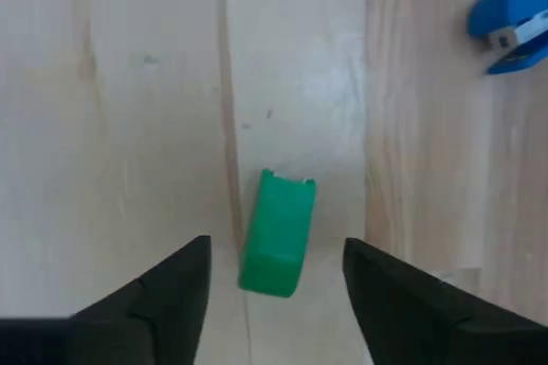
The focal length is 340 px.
To reach the small turquoise staple remover, how far do I go left or right, up or down, forward or back in m?
right 0.069, up 0.066, forward 0.010

